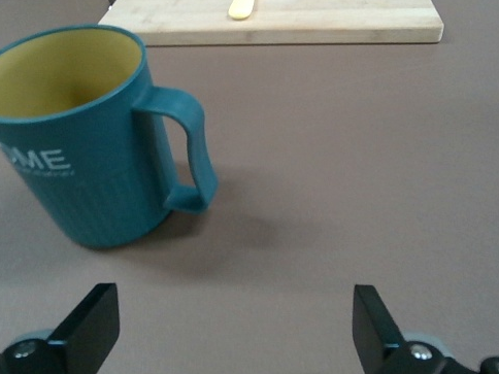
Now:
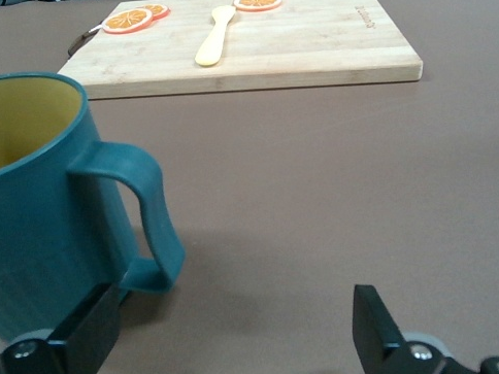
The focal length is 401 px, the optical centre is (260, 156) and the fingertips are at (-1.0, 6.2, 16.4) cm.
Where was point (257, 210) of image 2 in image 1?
[279, 152]
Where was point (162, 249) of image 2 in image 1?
[201, 177]
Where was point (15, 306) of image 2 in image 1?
[88, 212]
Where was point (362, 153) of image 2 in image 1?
[377, 108]
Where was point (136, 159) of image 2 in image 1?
[185, 102]
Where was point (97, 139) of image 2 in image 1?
[152, 84]
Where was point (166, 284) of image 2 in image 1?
[202, 206]
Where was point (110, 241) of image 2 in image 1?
[159, 168]
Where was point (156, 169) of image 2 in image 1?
[200, 111]
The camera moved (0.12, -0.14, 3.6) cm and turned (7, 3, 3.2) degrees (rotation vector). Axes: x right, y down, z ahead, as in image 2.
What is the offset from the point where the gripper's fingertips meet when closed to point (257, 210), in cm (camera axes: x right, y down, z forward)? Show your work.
Same point in image 1: (279, 152)
Lens distortion: small
Without the rotation = (279, 152) rotated by (-7, -3, -3.2) degrees = (259, 201)
Shift in y = 201 - 210 = -9 px, too small to triangulate
Estimated depth ≈ 23.7 cm
Right of the camera = (x - centre x) × depth / focal length = (257 - 260) × 23.7 / 401 = -0.2 cm
Down from the camera = (y - centre y) × depth / focal length = (210 - 156) × 23.7 / 401 = 3.2 cm
From the fingertips = (right, down, depth) - fingertips = (-0.2, 3.2, 23.7) - (-1.0, 6.2, 16.4) = (0.8, -3.0, 7.3) cm
Between the fingers? no
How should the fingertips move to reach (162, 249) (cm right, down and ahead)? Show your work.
Same point in image 1: (201, 177)
Lens distortion: small
Without the rotation = (201, 177) rotated by (-7, -3, -3.2) degrees = (181, 231)
Shift in x = 181 - 162 = 19 px
Pixels from centre = 181 - 260 = -79 px
Depth = (focal length × move right - pixels from centre × move ahead) / shift = (401 × 0.12 - (-79) × 3.6) / 19 = (48.12 - (-284.4)) / 19 = 332.52 / 19 = 17.5 cm
Right of the camera = (x - centre x) × depth / focal length = (162 - 260) × 17.5 / 401 = -4.3 cm
Down from the camera = (y - centre y) × depth / focal length = (249 - 156) × 17.5 / 401 = 4.1 cm
From the fingertips = (right, down, depth) - fingertips = (-4.3, 4.1, 17.5) - (-1.0, 6.2, 16.4) = (-3.3, -2.1, 1.1) cm
Between the fingers? no
